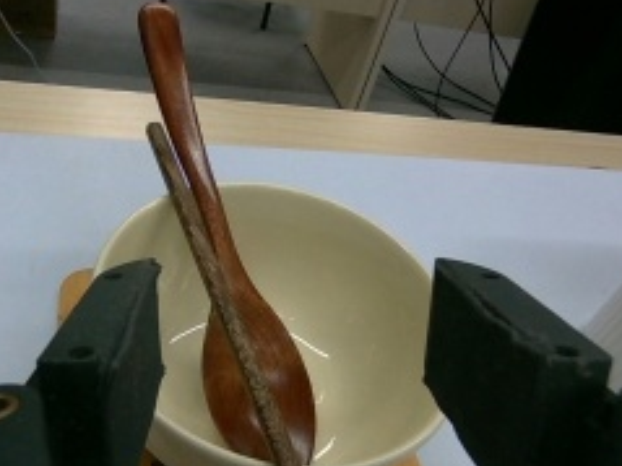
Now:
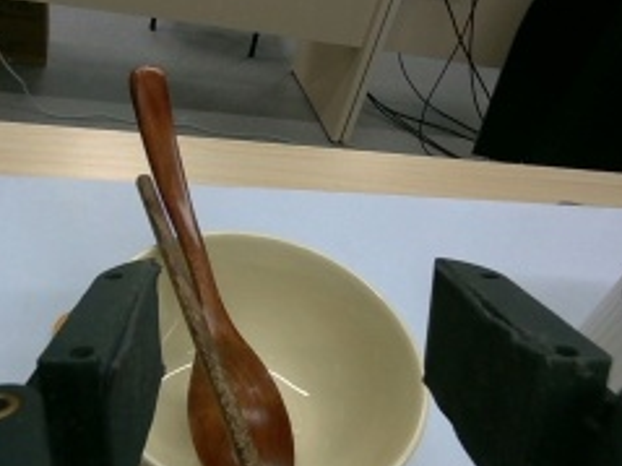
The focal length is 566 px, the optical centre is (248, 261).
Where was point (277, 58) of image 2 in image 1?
[289, 30]
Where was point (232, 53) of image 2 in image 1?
[244, 25]
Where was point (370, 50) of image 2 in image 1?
[386, 19]
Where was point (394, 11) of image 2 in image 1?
out of view
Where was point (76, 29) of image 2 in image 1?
[85, 1]
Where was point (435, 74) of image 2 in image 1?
[453, 45]
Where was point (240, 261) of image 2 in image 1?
[257, 215]
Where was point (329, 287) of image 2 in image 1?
[352, 242]
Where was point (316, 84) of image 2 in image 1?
[329, 56]
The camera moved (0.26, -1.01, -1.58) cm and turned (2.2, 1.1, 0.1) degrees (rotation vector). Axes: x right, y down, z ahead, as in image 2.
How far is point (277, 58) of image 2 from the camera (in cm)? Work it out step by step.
Same point in image 1: (289, 30)
Lens distortion: small
With the camera's turn undone = (289, 30) rotated by (-2.2, -1.1, -0.1) degrees = (277, 55)
Parallax in y = 55 - 58 = -3 px, too small to triangulate
Estimated depth ≈ 233.8 cm
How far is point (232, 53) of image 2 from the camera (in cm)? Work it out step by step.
Same point in image 1: (244, 25)
Lens distortion: small
With the camera's turn undone = (244, 25) rotated by (-2.2, -1.1, -0.1) degrees = (233, 50)
Parallax in y = 50 - 53 = -3 px, too small to triangulate
Estimated depth ≈ 229.0 cm
